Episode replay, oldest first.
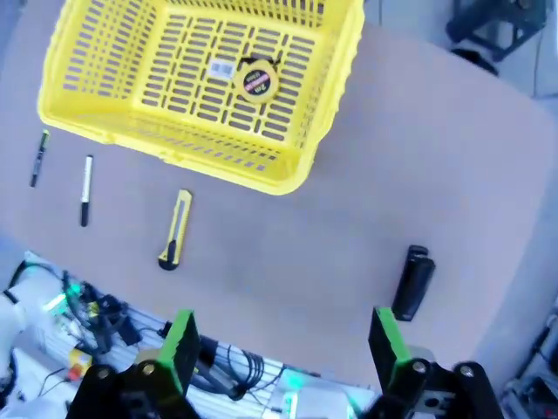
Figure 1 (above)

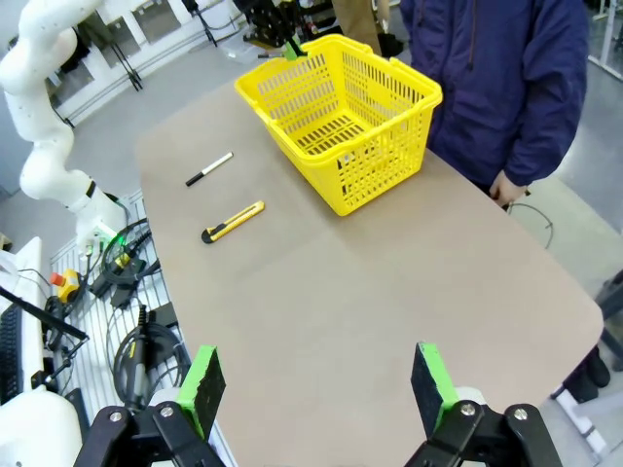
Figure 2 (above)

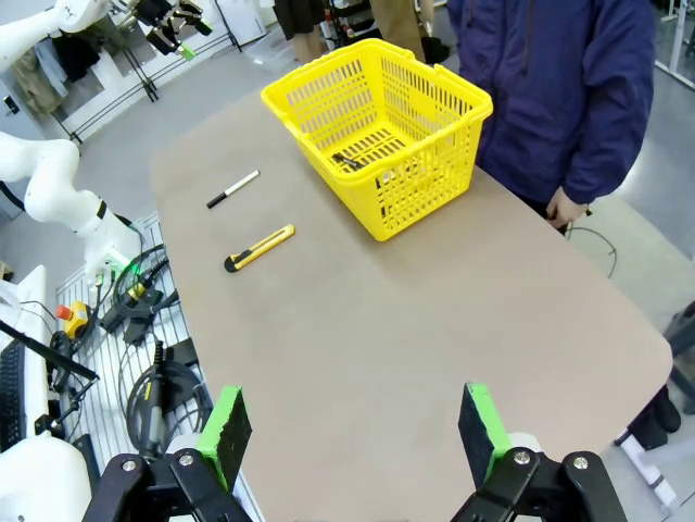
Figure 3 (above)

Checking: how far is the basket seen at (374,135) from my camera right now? 797 mm.
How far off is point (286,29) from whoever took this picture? 2040 mm.
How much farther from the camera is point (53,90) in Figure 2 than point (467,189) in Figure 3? 2381 mm.
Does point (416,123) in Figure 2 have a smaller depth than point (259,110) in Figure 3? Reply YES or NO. YES.
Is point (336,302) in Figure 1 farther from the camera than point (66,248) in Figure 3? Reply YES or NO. NO.
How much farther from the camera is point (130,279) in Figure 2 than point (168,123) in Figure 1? 425 mm.
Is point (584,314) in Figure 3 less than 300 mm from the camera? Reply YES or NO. NO.
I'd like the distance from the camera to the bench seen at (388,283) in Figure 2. 554 mm.
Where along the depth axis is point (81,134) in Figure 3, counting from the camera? 3491 mm.
